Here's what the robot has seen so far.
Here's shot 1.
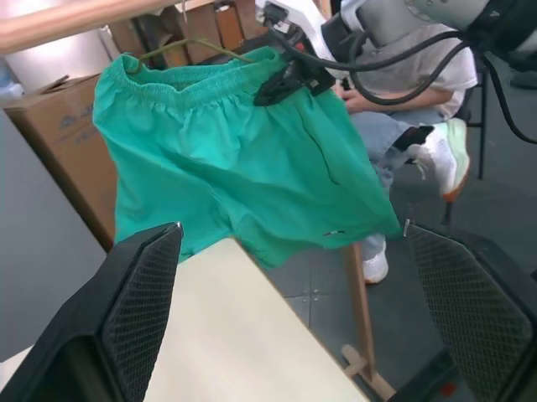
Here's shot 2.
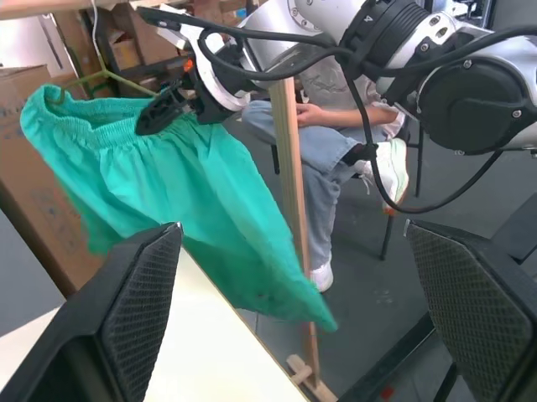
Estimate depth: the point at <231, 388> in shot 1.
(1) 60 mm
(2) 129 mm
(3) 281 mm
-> (3) 281 mm
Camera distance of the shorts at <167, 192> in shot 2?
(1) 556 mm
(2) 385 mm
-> (2) 385 mm
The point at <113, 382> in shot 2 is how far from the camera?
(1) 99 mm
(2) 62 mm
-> (2) 62 mm
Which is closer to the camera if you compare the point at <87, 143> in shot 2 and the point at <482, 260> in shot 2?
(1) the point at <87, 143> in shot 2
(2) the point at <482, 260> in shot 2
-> (2) the point at <482, 260> in shot 2
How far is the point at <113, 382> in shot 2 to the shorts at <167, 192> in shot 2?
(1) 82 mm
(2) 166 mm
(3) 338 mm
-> (3) 338 mm
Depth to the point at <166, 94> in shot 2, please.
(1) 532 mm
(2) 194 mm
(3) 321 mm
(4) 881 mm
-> (3) 321 mm
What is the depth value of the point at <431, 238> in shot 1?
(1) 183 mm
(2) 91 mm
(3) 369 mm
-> (2) 91 mm
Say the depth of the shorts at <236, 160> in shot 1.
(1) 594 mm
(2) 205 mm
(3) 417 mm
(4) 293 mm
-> (3) 417 mm
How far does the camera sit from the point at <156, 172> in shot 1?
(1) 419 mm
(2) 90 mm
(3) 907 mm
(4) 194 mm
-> (1) 419 mm
